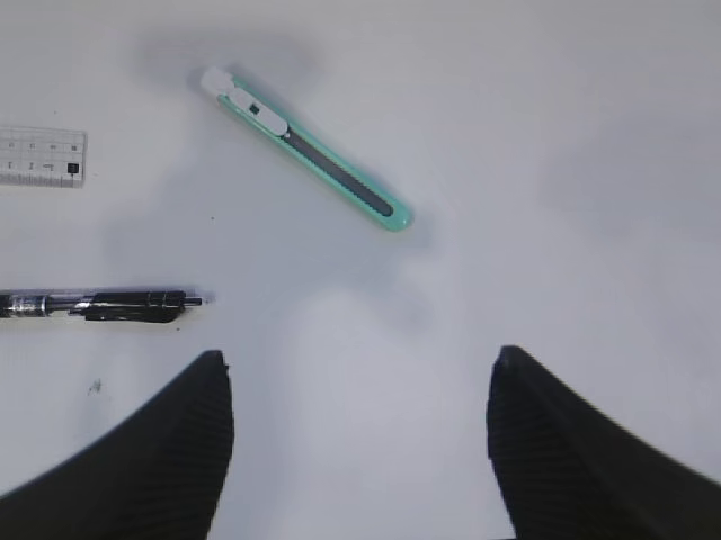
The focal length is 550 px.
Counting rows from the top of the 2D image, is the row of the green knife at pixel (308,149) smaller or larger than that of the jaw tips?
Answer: smaller
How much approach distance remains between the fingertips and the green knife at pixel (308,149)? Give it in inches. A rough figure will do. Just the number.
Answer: 7
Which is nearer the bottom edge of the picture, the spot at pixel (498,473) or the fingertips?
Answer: the spot at pixel (498,473)
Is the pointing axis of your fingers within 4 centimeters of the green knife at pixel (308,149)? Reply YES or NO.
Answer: YES
